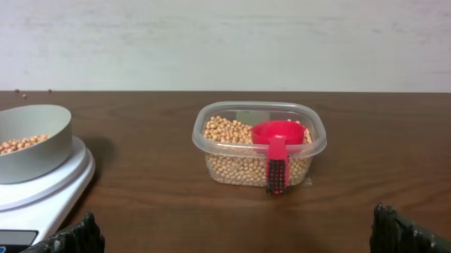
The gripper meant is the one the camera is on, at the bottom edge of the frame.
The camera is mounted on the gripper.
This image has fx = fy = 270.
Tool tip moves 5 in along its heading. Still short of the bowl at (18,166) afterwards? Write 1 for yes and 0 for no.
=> 1
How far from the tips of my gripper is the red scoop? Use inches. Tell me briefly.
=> Estimated at 10.3 in.
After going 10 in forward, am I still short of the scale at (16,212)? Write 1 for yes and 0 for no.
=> 0
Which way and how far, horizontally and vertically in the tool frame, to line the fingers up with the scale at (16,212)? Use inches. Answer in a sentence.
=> It's 8.9 in left and 4.5 in down in the gripper's frame.
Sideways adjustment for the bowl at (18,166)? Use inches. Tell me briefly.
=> 8.6 in left to line up with the bowl at (18,166).
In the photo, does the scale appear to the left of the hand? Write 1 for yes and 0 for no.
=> 1
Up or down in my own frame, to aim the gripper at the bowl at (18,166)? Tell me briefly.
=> Move the gripper down.
